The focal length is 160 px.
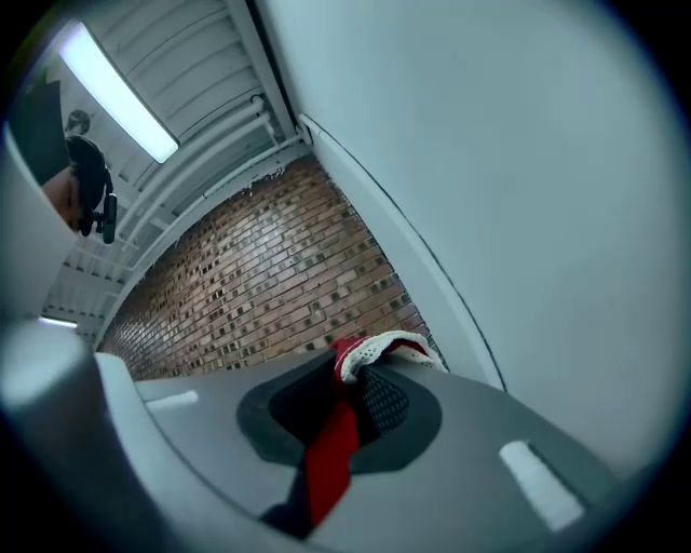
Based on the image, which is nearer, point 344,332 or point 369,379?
point 369,379

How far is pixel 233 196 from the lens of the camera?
1.160m

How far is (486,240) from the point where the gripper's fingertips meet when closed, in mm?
319

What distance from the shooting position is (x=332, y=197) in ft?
3.362

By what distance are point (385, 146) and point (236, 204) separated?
126.0 cm

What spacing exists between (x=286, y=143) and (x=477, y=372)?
1747 millimetres

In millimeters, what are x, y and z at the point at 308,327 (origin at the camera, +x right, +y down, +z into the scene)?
(-200, 293, 815)

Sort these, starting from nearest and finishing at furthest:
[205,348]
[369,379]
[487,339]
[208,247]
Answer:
[369,379] < [487,339] < [205,348] < [208,247]

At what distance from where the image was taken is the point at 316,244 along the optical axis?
3.079ft

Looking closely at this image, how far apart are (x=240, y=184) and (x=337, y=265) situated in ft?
3.845

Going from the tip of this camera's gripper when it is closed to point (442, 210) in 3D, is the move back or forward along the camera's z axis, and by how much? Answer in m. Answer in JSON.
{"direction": "forward", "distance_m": 0.215}

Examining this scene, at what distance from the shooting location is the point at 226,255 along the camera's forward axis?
99.9 centimetres

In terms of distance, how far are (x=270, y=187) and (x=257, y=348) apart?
44.80 inches

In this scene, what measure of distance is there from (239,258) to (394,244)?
97.0 centimetres

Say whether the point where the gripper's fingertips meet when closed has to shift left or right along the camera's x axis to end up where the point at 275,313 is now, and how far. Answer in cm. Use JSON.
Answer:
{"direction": "left", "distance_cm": 38.6}

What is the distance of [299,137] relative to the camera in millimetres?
1054

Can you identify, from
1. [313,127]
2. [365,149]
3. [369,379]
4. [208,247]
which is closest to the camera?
[369,379]

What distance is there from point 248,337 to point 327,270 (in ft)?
1.996

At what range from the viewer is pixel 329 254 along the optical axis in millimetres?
914

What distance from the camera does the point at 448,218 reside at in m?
0.316

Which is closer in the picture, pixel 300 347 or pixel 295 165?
pixel 300 347

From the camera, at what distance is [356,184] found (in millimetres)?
707

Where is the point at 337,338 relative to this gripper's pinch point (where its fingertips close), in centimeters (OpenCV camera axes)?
(-3.9, 28.4, 68.0)

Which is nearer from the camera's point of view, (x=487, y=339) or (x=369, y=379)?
(x=369, y=379)

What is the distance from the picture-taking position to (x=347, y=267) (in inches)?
34.72

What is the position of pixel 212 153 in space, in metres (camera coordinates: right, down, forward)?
(-1.037, -0.910, 0.880)

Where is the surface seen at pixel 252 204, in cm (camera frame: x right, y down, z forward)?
(-72.0, -51.1, 109.7)
